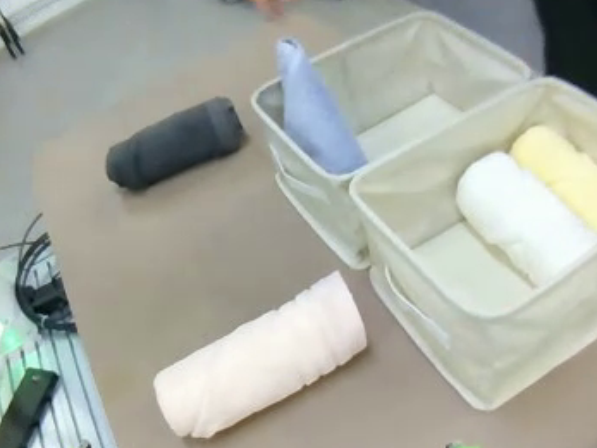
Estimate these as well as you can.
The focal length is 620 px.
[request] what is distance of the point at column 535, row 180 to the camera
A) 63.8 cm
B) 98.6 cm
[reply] A
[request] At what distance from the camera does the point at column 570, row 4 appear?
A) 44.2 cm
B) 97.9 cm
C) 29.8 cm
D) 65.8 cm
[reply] D
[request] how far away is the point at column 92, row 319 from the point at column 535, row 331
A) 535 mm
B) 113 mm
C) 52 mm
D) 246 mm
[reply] A
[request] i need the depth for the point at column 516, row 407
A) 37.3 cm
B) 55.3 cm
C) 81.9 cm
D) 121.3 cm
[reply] B
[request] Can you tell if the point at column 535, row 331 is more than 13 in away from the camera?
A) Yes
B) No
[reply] A
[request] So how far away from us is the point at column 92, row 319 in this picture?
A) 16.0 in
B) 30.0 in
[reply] B
